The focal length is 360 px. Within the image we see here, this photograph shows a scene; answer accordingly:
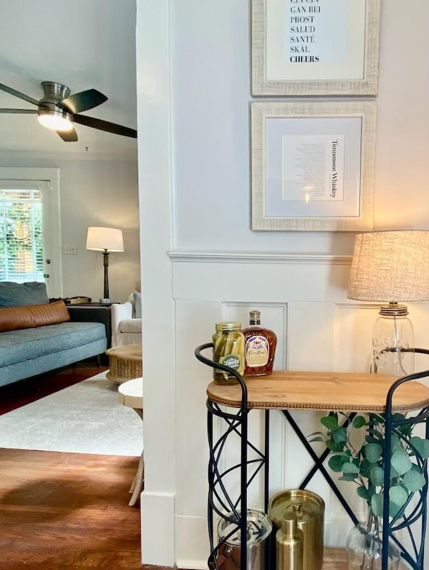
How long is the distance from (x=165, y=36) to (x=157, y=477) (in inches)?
59.5

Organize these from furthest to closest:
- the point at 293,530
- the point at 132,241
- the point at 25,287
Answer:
the point at 132,241 > the point at 25,287 > the point at 293,530

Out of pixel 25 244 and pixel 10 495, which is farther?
pixel 25 244

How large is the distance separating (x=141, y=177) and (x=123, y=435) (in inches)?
66.9

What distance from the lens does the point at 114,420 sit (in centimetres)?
247

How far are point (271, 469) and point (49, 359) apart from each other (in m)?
2.58

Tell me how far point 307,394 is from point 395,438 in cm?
31

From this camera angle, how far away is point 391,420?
851mm

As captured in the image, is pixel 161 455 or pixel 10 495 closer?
pixel 161 455

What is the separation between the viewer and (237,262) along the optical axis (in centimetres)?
121

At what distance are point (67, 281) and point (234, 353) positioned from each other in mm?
4236

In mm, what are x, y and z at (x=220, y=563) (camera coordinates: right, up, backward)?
(19, -840, -1070)

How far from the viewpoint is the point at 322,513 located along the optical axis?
3.69 ft

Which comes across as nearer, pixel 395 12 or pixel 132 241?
pixel 395 12

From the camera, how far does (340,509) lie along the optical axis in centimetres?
124

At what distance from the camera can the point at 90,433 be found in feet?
7.48

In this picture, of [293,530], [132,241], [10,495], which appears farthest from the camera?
[132,241]

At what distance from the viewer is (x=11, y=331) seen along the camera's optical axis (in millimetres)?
3314

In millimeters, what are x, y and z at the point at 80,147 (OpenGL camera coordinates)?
(-1643, 1696, -4363)

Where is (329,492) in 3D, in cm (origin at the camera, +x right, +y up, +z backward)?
(40, -73, -125)

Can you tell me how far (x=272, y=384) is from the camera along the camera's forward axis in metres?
1.03

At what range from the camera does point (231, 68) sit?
1186mm

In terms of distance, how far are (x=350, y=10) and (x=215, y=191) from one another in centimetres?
72
